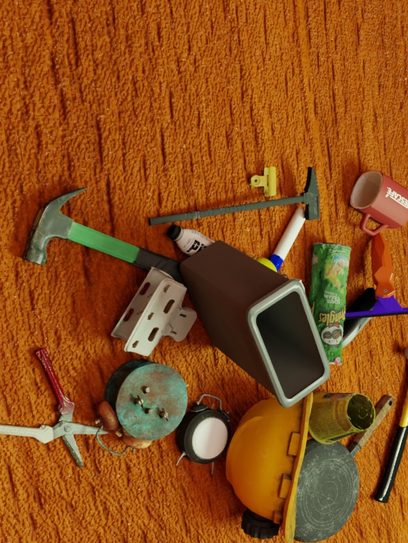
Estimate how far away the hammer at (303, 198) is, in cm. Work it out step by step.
Edge pixels: (148, 219), (319, 214)
Physical span across the view ≈ 28.9 cm
Span in the image = sqrt((319 - 148)^2 + (219 - 214)^2) = 171 px
Focal length ≈ 690 px
Depth = focal length * physical span / span in the image = 690 * 28.9 / 171 = 116.6 cm
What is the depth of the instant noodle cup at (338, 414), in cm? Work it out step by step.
Edge pixels: (309, 416), (375, 416)
Physical span across the view ≈ 12.1 cm
Span in the image = 375 - 309 = 66 px
Depth = focal length * physical span / span in the image = 690 * 12.1 / 66 = 126.5 cm
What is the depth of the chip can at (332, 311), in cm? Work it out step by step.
Edge pixels: (339, 244), (330, 364)
Physical span across the view ≈ 22.2 cm
Span in the image = sqrt((339 - 330)^2 + (364 - 244)^2) = 120 px
Depth = focal length * physical span / span in the image = 690 * 22.2 / 120 = 127.7 cm
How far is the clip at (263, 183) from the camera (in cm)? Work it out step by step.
Edge pixels: (267, 166), (267, 197)
Physical span across the view ≈ 5.3 cm
Span in the image = 197 - 166 = 31 px
Depth = focal length * physical span / span in the image = 690 * 5.3 / 31 = 118.0 cm
